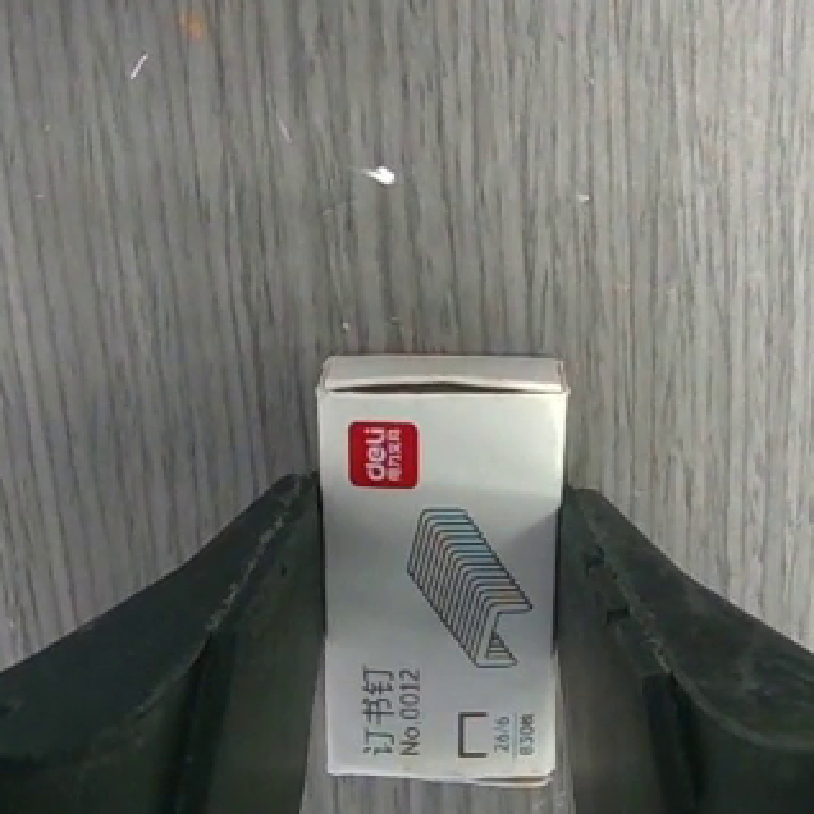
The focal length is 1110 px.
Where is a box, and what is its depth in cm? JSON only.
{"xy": [444, 426], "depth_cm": 13.1}
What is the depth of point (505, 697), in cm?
14.2
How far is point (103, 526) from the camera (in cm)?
15.5
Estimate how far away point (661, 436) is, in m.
0.151
